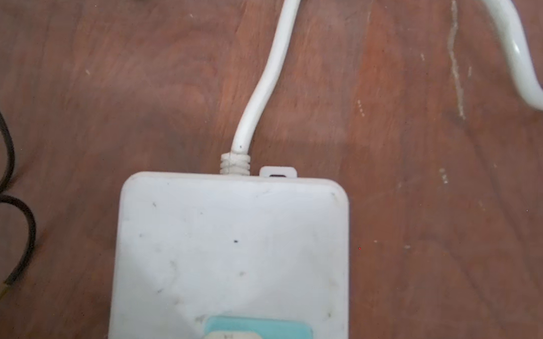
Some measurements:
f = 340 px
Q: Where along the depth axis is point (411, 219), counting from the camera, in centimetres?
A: Relative to the camera, point (411, 219) sits at a depth of 14.5cm.
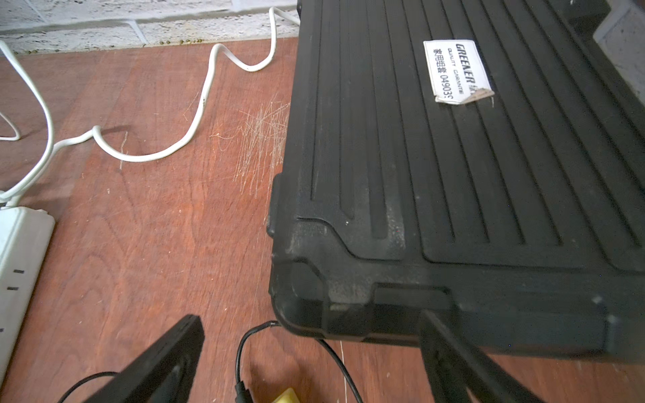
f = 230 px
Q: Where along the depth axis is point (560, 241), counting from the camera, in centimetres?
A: Relative to the camera, point (560, 241) sits at a depth of 11.7cm.
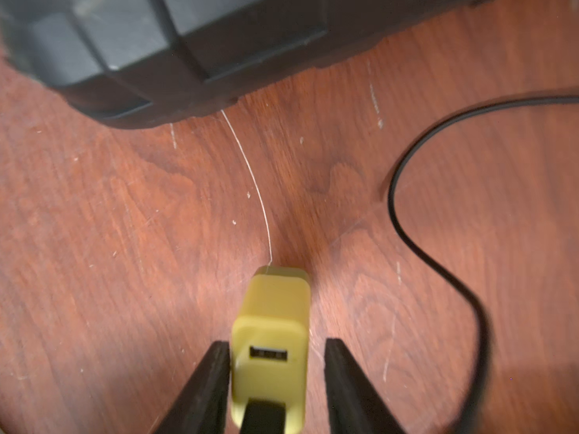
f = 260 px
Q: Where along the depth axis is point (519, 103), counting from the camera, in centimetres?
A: Relative to the camera, point (519, 103) sits at a depth of 11.9cm.
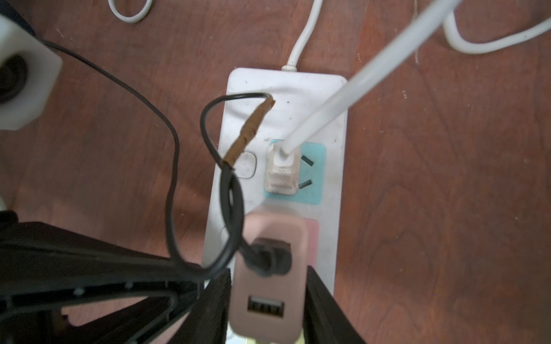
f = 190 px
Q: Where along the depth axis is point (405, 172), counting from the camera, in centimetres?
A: Relative to the camera, point (405, 172) sits at a depth of 13.8cm.
